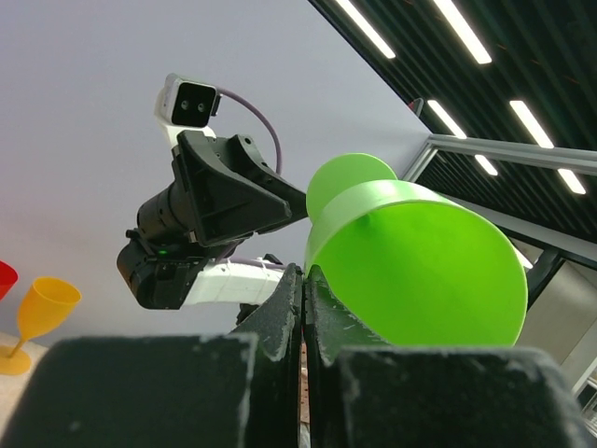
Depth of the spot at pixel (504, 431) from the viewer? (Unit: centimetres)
2.9

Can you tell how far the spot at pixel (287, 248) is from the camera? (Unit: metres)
0.939

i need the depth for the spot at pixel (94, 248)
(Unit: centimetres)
79.5

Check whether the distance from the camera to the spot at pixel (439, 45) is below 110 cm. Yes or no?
No.

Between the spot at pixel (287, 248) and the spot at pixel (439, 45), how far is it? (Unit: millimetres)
2355

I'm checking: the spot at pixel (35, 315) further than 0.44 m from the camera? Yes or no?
Yes.

